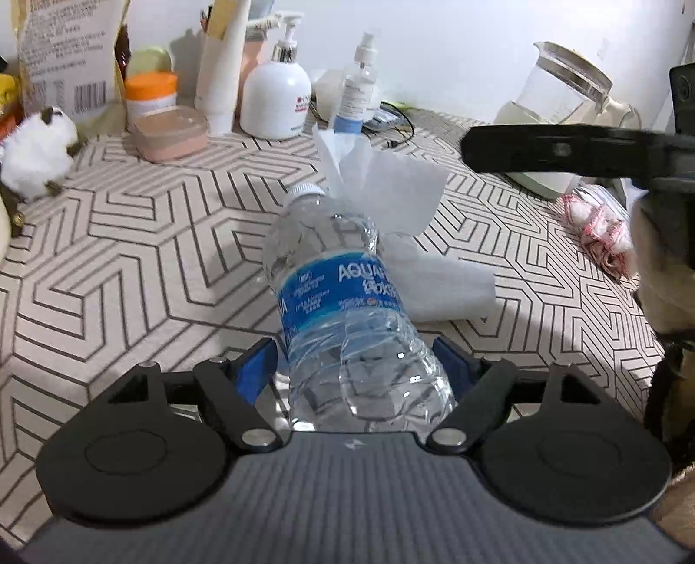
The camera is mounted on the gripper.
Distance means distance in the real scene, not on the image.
The direct distance between pixel <106, 335> and pixel <222, 303> works out to 3.0 inches.
Measured from the camera, pixel <498, 55> sits behind pixel <222, 303> by 14.2 inches.
Pixel <106, 335> appears at a camera distance of 5.5 inches.
From the lens, pixel <130, 324> is about 6.0 inches away.
Of pixel <400, 66> and pixel <352, 420>, the one nearer the lens is pixel <352, 420>.
Looking through the camera, pixel <505, 352> is about 8.3 inches away.
